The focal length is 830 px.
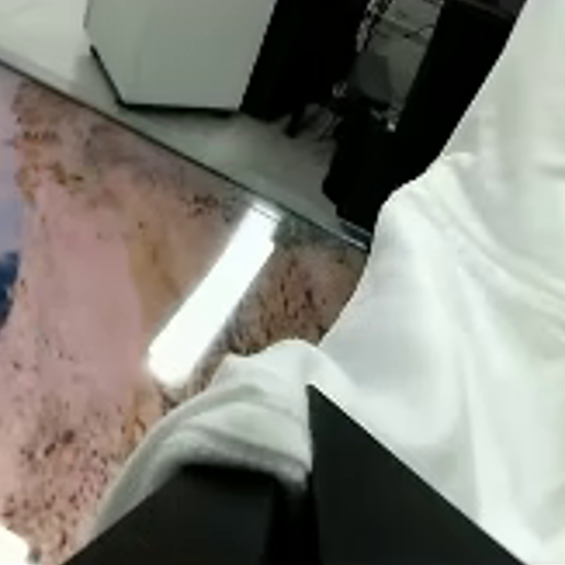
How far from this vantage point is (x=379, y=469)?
0.422ft

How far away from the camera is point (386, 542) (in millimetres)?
111

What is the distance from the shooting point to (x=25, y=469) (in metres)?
0.775

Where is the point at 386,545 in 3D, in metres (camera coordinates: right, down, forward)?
(0.014, 0.035, 0.110)

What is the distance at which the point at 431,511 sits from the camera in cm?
11.7

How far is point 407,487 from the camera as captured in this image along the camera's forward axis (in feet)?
0.405

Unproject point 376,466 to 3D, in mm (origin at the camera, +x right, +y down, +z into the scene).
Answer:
(15, 29, 129)

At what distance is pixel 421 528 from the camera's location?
0.372ft

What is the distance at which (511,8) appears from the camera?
58.05 inches

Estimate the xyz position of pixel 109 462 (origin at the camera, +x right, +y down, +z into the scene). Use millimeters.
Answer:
(-169, 177, 815)

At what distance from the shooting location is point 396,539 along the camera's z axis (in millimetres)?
111

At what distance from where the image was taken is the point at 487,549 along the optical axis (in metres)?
0.109
